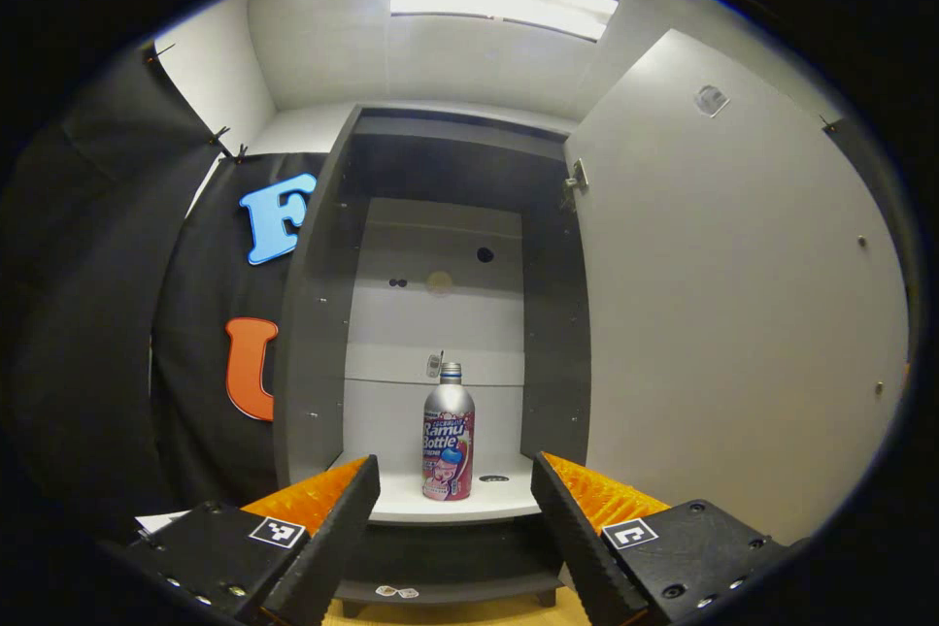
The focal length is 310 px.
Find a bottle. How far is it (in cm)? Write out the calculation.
Position in the image: (449, 403)
Edges: (422, 431), (473, 431)
Size in pixels = 473 - 422 = 51 px
True size ≈ 5.9 cm
Distance from the camera = focal length * true size / size in pixels = 310 * 5.9 / 51 = 35.9 cm
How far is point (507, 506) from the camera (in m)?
0.306
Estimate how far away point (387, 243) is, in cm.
61.6
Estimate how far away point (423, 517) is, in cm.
27.7
